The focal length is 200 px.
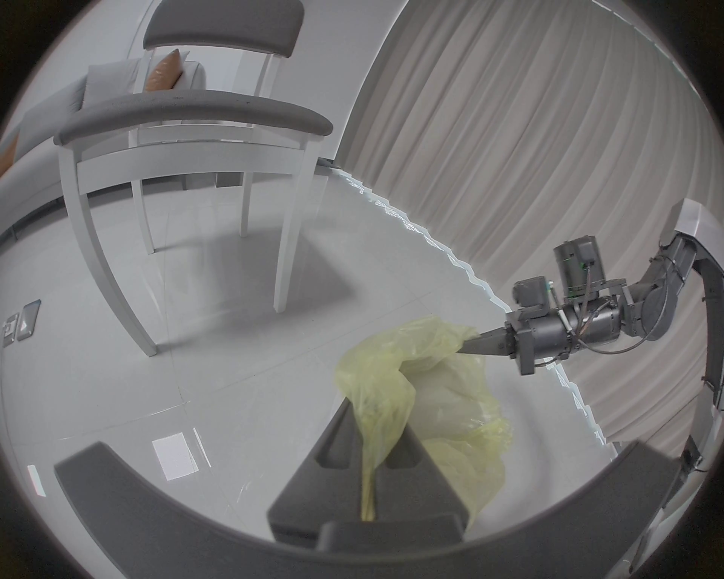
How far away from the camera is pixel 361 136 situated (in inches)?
60.33

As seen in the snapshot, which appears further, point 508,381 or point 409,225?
point 409,225

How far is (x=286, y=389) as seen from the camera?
1.220ft

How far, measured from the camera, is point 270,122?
0.173 metres

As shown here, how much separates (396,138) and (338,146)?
2.369 feet

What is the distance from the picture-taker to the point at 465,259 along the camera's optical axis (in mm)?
1244

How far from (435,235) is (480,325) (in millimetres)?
742

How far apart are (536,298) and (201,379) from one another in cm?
56.7

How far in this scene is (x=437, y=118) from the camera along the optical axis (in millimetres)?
1050

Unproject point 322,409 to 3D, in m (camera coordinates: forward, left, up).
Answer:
(0.371, 0.085, -0.253)

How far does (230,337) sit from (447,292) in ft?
2.970

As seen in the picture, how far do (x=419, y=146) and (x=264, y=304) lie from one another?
1500 millimetres

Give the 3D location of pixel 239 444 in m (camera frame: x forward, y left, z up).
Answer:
(0.260, 0.225, -0.281)

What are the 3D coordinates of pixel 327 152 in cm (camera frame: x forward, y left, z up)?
(173.6, 36.6, 142.6)

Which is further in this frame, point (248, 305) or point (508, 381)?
point (508, 381)

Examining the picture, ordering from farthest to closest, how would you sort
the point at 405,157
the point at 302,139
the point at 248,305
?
the point at 405,157 → the point at 248,305 → the point at 302,139

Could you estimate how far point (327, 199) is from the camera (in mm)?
1182

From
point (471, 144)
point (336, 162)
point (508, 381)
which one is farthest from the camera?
point (336, 162)

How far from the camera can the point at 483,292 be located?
1140mm

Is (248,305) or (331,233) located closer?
(248,305)

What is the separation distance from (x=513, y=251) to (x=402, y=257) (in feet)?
2.402

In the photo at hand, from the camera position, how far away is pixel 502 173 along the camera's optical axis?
3.073 feet

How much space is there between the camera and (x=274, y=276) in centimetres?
57.7
